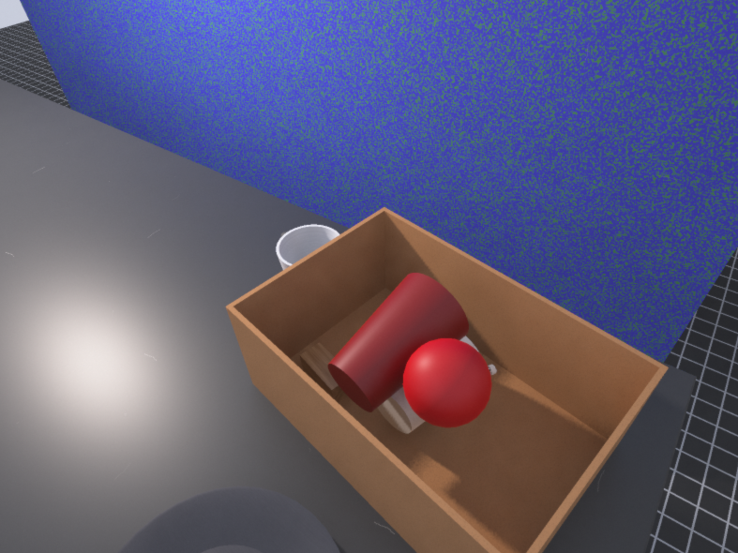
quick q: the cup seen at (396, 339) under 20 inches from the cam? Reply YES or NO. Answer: YES.
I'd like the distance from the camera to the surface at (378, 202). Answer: 42.6 inches.
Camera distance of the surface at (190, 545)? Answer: 15.8 inches.
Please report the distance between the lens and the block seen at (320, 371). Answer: 19.3 inches.
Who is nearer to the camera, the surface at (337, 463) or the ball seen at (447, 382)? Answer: The ball seen at (447, 382).
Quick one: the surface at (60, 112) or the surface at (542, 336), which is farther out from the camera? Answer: The surface at (60, 112).
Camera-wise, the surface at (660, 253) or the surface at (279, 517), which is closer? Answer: The surface at (279, 517).
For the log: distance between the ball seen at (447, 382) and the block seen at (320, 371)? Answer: 7.1 inches.
